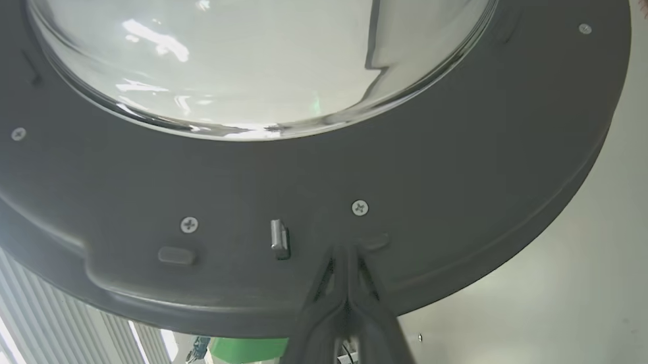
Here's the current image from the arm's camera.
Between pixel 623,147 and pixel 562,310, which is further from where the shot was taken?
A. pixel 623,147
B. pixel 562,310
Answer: B
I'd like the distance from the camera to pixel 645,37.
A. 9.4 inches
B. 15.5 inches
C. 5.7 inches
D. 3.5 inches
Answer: B
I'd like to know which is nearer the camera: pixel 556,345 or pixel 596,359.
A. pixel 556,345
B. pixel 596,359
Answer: B
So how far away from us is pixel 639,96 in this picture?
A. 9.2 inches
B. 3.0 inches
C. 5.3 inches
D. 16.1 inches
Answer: D
